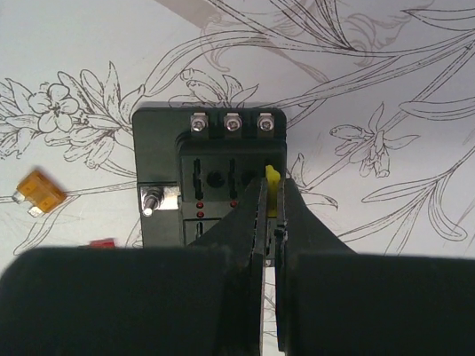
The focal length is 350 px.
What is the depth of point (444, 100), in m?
0.18
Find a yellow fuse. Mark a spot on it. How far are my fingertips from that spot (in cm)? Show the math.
Where the fingertips would meet: at (262, 187), depth ≈ 14.9 cm
Yellow fuse: at (35, 189), depth ≈ 16.3 cm
Forward = object depth - fingertip depth = 16.3 - 14.9 = 1.4 cm
Right of the fingertips ≈ -10.8 cm
Down from the fingertips ≈ 0.3 cm
Straight-line distance = √(forward² + right² + down²) = √(1.4² + (-10.8)² + 0.3²) = 10.9 cm
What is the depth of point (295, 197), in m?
0.12
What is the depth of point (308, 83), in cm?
16.7
